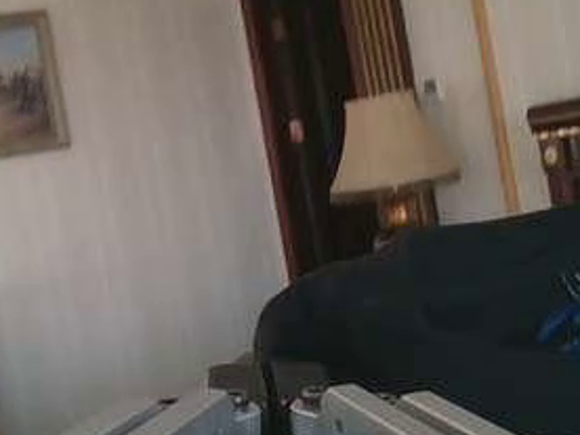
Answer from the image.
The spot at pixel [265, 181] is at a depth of 4.00 metres.
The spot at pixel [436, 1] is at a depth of 2.79 metres.
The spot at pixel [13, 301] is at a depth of 3.41 metres.
